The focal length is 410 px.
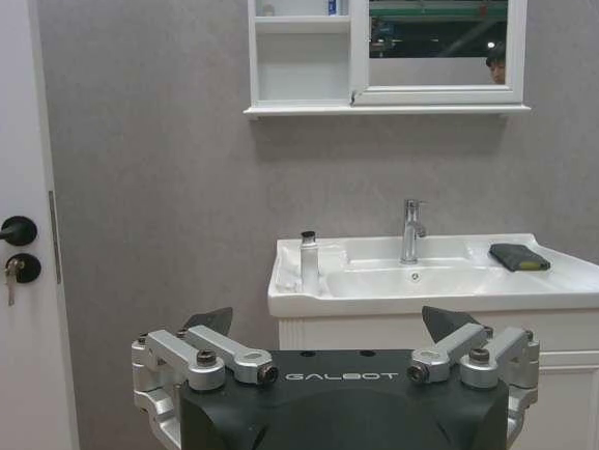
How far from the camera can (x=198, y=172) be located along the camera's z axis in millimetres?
1251

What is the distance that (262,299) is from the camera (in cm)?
131.1

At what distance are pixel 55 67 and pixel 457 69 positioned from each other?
46.07 inches

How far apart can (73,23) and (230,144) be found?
57.2cm

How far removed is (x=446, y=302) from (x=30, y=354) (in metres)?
0.792

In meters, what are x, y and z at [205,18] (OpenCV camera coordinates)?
(-0.274, -0.605, 1.187)

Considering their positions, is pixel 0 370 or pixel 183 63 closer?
pixel 0 370

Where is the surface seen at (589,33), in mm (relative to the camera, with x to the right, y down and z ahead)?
(868, -573, 1192)

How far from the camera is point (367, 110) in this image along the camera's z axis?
1.112 metres

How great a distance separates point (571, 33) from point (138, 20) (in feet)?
4.216

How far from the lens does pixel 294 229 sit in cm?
127.7

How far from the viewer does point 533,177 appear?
1.256 meters

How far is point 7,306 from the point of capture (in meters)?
0.735

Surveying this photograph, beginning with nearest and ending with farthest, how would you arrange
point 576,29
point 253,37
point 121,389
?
1. point 253,37
2. point 576,29
3. point 121,389

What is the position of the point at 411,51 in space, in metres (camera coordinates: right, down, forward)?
(0.313, -0.484, 1.123)

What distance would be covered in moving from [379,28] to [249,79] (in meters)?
0.398

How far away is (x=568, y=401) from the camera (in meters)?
0.867

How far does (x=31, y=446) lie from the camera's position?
2.536ft

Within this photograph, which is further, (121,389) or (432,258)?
(121,389)

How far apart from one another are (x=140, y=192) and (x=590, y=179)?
4.607ft

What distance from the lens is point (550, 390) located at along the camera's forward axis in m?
0.862

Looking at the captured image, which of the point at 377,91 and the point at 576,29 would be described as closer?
the point at 377,91

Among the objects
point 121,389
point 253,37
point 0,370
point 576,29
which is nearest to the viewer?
point 0,370
